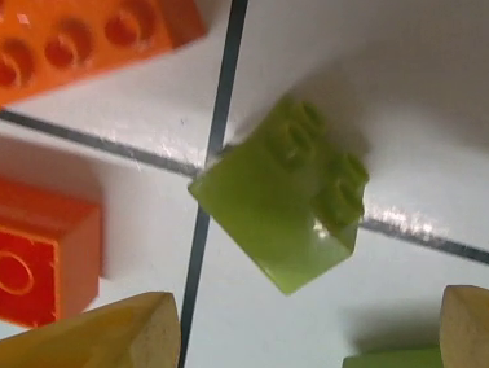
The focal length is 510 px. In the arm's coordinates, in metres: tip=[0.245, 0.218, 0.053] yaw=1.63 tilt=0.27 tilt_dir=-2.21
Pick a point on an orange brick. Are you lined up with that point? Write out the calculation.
Orange brick: pixel (4, 250)
Where the gripper would land: (318, 278)
Error right in the picture: about -0.086 m
Error up in the picture: about -0.007 m (measured in the arm's xy plane; from this camera angle, the point appears above the landing spot)
Picture right, in the arm's axes = (cos(yaw), sin(yaw)) = (cos(1.63), sin(1.63)) = (-0.059, 0.998)
Picture up, in the arm's axes = (-sin(yaw), cos(yaw)) = (-0.998, -0.059)
Move = error right * picture right + error up * picture up = -0.086 * (-0.059, 0.998) + (-0.007) * (-0.998, -0.059) = (0.012, -0.085) m
New position = tip + move = (0.245, 0.218) + (0.012, -0.085) = (0.257, 0.133) m
Distance to move = sqrt(0.012^2 + (-0.085)^2) = 0.086 m
Lined up (within 0.02 m)? 0.086 >= 0.02, so no
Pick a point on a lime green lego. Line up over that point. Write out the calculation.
Lime green lego: pixel (283, 192)
Where the gripper would land: (318, 278)
Error right in the picture: about -0.007 m
Error up in the picture: about 0.019 m
Picture right, in the arm's axes = (cos(yaw), sin(yaw)) = (cos(1.63), sin(1.63)) = (-0.059, 0.998)
Picture up, in the arm's axes = (-sin(yaw), cos(yaw)) = (-0.998, -0.059)
Move = error right * picture right + error up * picture up = -0.007 * (-0.059, 0.998) + 0.019 * (-0.998, -0.059) = (-0.019, -0.008) m
New position = tip + move = (0.245, 0.218) + (-0.019, -0.008) = (0.226, 0.210) m
Distance to move = sqrt((-0.019)^2 + (-0.008)^2) = 0.021 m
Lined up already (within 0.02 m)? 0.021 >= 0.02, so no
